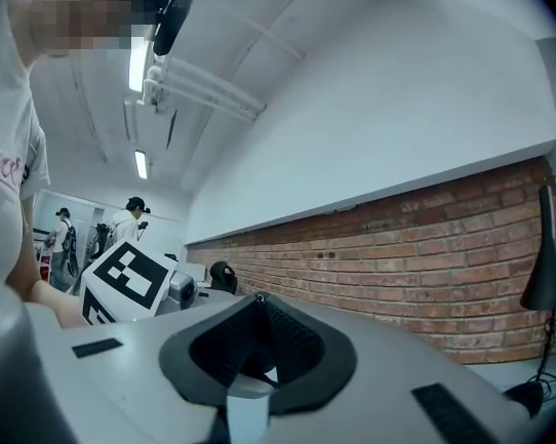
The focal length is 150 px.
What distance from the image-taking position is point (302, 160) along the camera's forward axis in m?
0.979

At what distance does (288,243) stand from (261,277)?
41.0cm

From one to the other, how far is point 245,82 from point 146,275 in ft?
7.588

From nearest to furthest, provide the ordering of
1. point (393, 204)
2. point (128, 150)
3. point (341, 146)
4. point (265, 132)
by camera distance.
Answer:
point (393, 204), point (341, 146), point (265, 132), point (128, 150)

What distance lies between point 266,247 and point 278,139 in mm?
935

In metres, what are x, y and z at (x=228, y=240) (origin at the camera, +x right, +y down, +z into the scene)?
(-0.650, 0.243, 1.959)

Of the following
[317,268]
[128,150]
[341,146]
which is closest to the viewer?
[341,146]

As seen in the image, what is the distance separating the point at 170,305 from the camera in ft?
0.359

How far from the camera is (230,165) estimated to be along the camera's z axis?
211.1 cm

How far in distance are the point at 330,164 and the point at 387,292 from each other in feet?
2.182

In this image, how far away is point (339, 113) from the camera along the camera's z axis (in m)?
0.791

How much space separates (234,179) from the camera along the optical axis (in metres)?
1.860

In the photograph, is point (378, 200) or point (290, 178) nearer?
point (378, 200)

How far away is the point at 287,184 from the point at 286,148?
328 mm

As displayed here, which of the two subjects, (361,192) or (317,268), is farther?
(317,268)

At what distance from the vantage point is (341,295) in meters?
0.712

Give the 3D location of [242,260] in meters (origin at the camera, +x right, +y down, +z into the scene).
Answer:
(-0.361, 0.403, 1.541)

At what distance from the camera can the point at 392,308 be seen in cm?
52.1

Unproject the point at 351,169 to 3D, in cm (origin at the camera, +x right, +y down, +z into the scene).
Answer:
(34.6, -24.4, 68.5)

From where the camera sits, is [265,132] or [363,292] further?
[265,132]

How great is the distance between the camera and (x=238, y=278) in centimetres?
153.0

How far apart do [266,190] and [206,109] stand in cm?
180.3

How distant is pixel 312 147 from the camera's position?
3.031 ft
